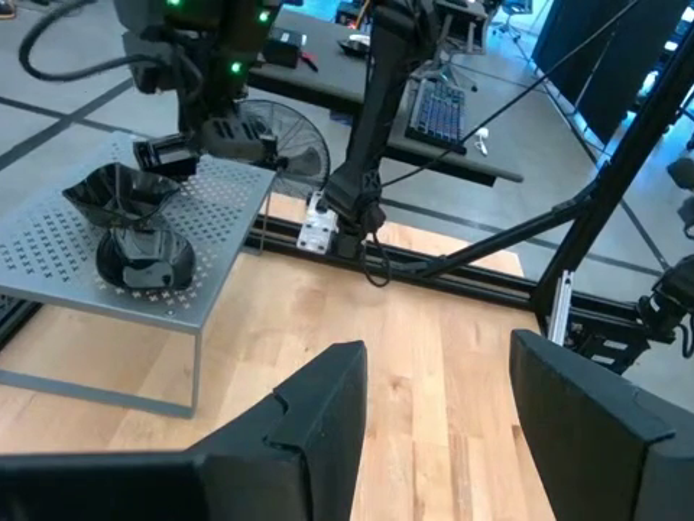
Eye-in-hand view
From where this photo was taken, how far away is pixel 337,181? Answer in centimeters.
72.9 cm, roughly.
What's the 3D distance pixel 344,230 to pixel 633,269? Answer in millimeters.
Estimated: 2463 mm.
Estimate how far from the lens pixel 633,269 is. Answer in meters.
Its depth is about 2.582 m.
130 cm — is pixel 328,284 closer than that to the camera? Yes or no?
yes
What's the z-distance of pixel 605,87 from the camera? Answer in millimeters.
It's about 3539 mm away.
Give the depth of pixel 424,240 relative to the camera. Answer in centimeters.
91.3 cm.
